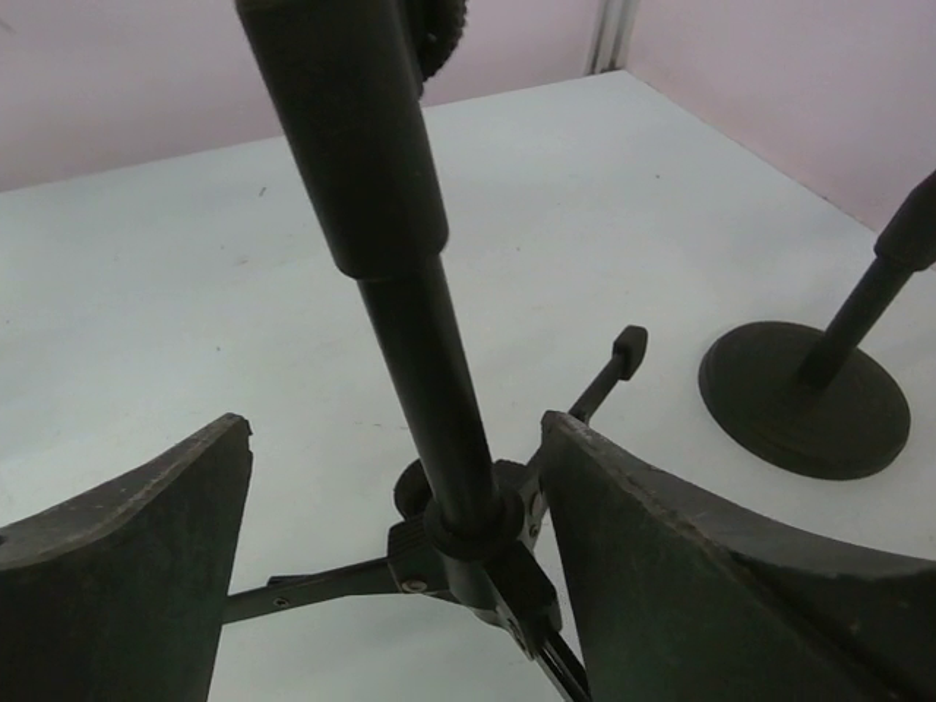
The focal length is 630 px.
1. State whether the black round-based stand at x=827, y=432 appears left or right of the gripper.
right
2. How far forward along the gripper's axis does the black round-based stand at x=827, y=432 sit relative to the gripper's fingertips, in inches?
4.0 in
